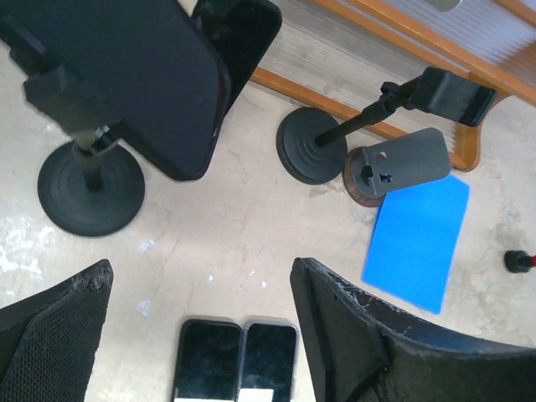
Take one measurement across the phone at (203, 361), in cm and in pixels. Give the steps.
Physical size ≈ 7.4 cm
Edges: (177, 359), (239, 365)
Size in pixels = √((239 − 177)² + (365 − 359)²) = 62 px
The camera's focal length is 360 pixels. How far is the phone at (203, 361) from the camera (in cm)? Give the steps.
Distance = focal length × physical size ÷ size in pixels = 360 × 7.4 ÷ 62 = 43.0 cm
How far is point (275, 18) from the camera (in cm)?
31.5
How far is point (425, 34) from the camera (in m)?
0.411
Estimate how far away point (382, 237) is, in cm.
53.5
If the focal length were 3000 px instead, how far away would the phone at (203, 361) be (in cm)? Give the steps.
Distance = focal length × physical size ÷ size in pixels = 3000 × 7.4 ÷ 62 = 358.1 cm
